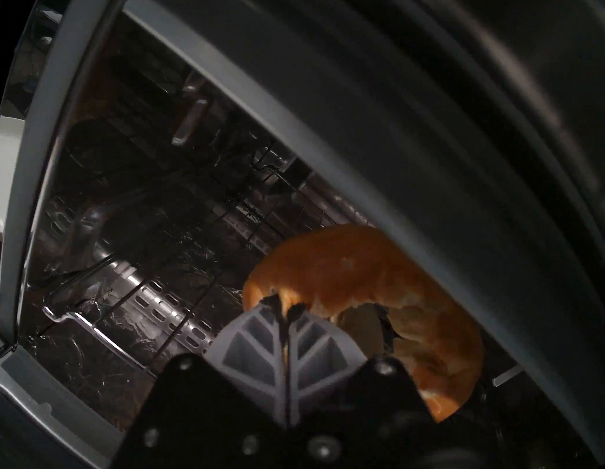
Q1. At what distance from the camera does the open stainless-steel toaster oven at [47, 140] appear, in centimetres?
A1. 6.1

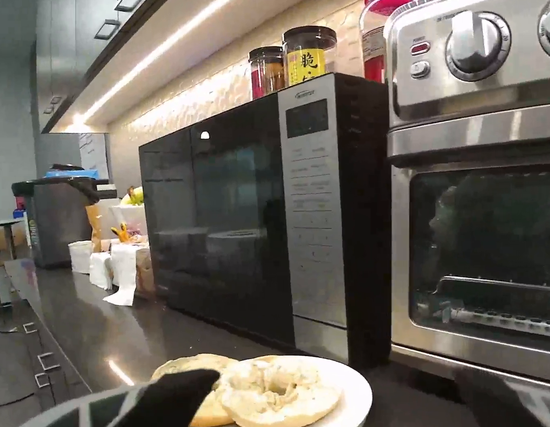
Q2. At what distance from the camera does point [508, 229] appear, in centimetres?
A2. 26.8

